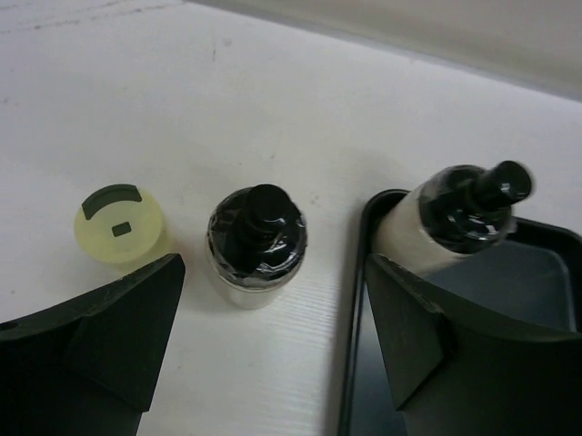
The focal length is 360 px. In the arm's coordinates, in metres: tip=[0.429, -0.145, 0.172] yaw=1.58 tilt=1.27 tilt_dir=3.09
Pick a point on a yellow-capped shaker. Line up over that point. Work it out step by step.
Yellow-capped shaker: pixel (118, 224)
Where the gripper would land: (255, 293)
Offset right in the image ~ -0.078 m
Offset up in the image ~ 0.031 m
Image right, in the arm's axes = (cos(yaw), sin(yaw)) = (cos(1.58), sin(1.58)) = (-0.009, 1.000)
Image up, in the arm's axes = (-sin(yaw), cos(yaw)) = (-1.000, -0.009)
Move = offset right * image right + offset up * image up = -0.078 * (-0.009, 1.000) + 0.031 * (-1.000, -0.009) = (-0.030, -0.078) m
New position = tip + move = (0.429, -0.145) + (-0.030, -0.078) = (0.399, -0.223) m
Length of the move = sqrt((-0.030)**2 + (-0.078)**2) = 0.084 m
Lined up before the move (within 0.02 m)? 0.084 >= 0.02, so no
